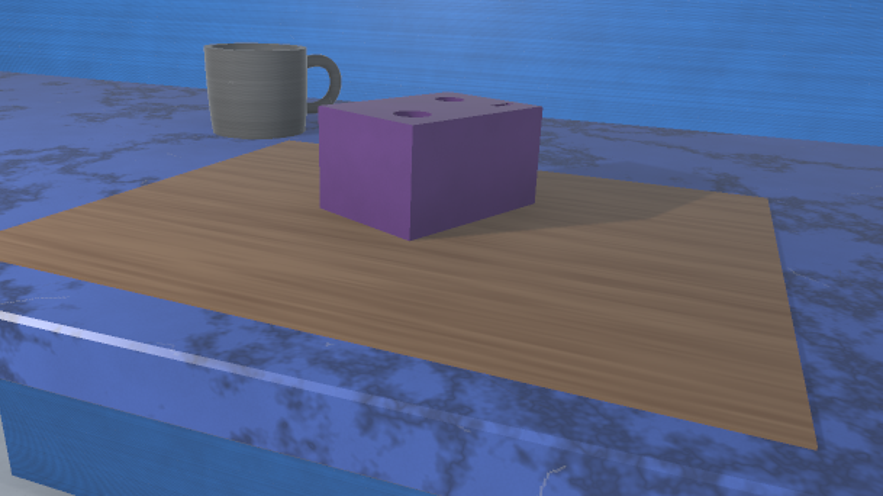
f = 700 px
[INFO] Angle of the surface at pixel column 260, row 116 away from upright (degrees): 4
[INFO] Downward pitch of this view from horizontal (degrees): 20
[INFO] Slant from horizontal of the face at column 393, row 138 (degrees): 90
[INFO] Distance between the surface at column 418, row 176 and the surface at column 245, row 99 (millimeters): 258
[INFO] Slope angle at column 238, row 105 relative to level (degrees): 87
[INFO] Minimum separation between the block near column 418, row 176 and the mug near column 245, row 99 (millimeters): 169
